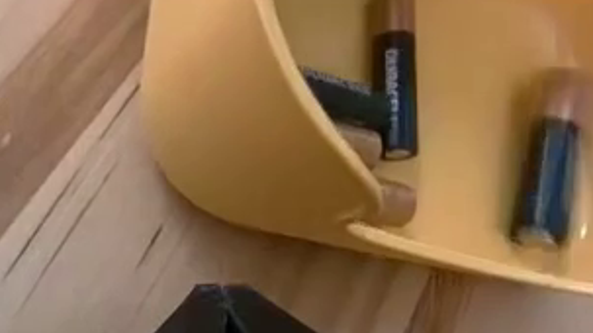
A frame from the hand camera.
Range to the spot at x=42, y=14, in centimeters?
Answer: 12.2 centimeters
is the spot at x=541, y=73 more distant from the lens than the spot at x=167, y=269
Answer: Yes
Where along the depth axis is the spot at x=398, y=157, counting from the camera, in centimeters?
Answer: 16.3 centimeters
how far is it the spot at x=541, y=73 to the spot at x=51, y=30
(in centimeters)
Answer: 14.3 centimeters
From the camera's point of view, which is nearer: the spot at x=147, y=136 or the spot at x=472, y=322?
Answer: The spot at x=147, y=136
